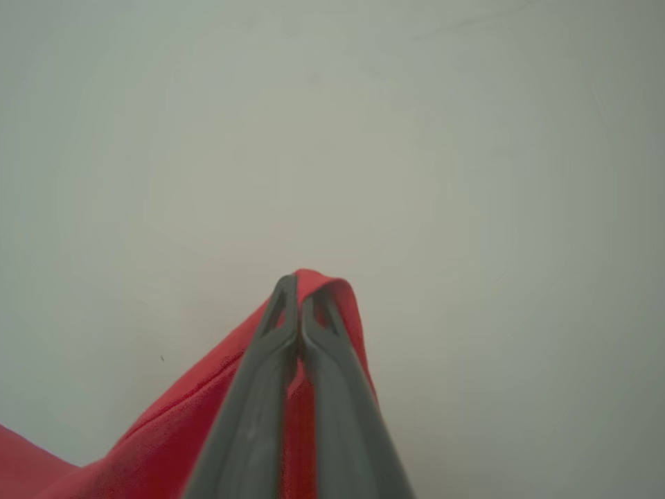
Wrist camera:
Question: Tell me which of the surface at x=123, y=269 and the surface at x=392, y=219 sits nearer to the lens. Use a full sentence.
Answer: Of the two, the surface at x=123, y=269 and the surface at x=392, y=219, the one nearest the camera is the surface at x=392, y=219.

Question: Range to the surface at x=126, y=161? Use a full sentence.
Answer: The estimated depth of the surface at x=126, y=161 from the camera is 47.1 centimetres.

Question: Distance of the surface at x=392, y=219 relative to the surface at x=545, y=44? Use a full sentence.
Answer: The straight-line distance between the surface at x=545, y=44 and the surface at x=392, y=219 is 18.3 centimetres.

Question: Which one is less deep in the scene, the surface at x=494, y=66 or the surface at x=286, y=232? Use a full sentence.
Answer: In the comparison between the surface at x=494, y=66 and the surface at x=286, y=232, the closer to the camera is the surface at x=494, y=66.

